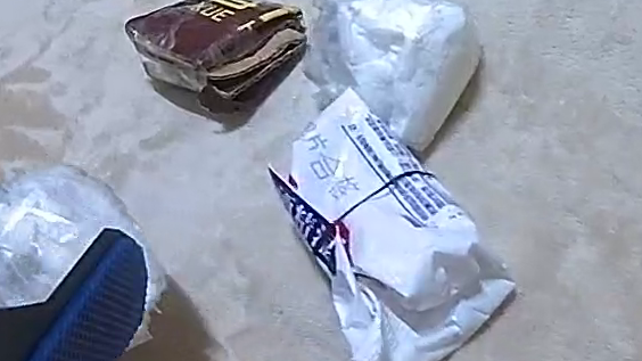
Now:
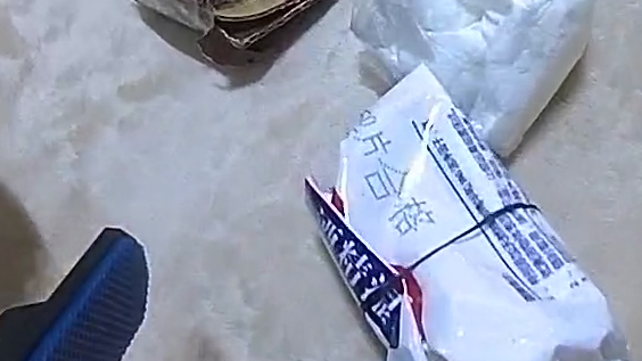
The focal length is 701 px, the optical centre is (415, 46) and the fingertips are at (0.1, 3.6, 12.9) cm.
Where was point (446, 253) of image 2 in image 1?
[364, 205]
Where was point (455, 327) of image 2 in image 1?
[370, 250]
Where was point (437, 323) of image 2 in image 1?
[359, 250]
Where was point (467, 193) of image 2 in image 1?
[379, 166]
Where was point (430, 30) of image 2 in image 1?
[353, 64]
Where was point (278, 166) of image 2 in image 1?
[262, 181]
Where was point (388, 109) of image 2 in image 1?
[325, 120]
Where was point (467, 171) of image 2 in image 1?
[379, 153]
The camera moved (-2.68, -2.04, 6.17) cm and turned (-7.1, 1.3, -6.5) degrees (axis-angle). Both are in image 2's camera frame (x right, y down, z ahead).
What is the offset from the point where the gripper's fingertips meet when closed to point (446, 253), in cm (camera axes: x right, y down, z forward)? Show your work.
Same point in image 1: (364, 205)
Lens distortion: small
With the camera's turn undone = (364, 205) rotated by (7.1, -1.3, 6.5) degrees = (337, 109)
Shift in y = 109 − 253 = -144 px
Pixels from centre = 109 − 46 = 63 px
Depth = (focal length × move down − pixels from centre × move ahead) / shift = (701 × (-2.04) − 63 × 6.17) / (-144) = (-1430.04 − 388.71) / (-144) = -1818.75 / (-144) = 12.6 cm
Right of the camera = (x − centre x) × depth / focal length = (446 − 415) × 12.6 / 701 = 0.6 cm
Down from the camera = (y − centre y) × depth / focal length = (253 − 46) × 12.6 / 701 = 3.7 cm
Offset = (right, down, depth) − fingertips = (0.6, 3.7, 12.6) − (0.1, 3.6, 12.9) = (0.5, 0.1, -0.3) cm
If I closed now, would that point be between the fingertips? yes
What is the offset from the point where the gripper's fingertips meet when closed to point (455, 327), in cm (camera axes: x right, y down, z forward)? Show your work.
Same point in image 1: (370, 250)
Lens distortion: large, but it has little effect on this depth
With the camera's turn undone = (370, 250) rotated by (7.1, -1.3, 6.5) degrees = (338, 152)
Shift in y = 152 − 327 = -175 px
Pixels from centre = 152 − 46 = 106 px
Depth = (focal length × move down − pixels from centre × move ahead) / shift = (701 × (-2.04) − 106 × 6.17) / (-175) = (-1430.04 − 654.02) / (-175) = -2084.06 / (-175) = 11.9 cm
Right of the camera ≈ 0.7 cm
Down from the camera ≈ 5.1 cm
Offset = (right, down, depth) − fingertips = (0.7, 5.1, 11.9) − (0.1, 3.6, 12.9) = (0.6, 1.5, -1.0) cm
If I closed now, would that point be between the fingertips? maybe
